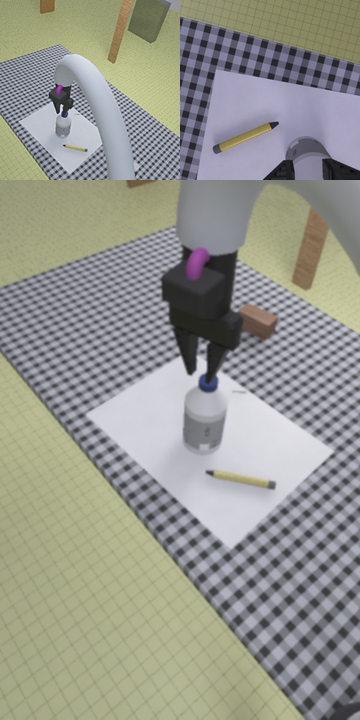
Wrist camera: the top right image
closest between the bottle at column 307, row 158 and the marker at column 245, row 136: bottle
the surface at column 321, row 38 range from camera (centimeters): 110.3
nearer of the surface at column 330, row 44 and the surface at column 290, row 72: surface at column 290, row 72
the surface at column 240, row 175 distance to camera (centimeters): 36.1
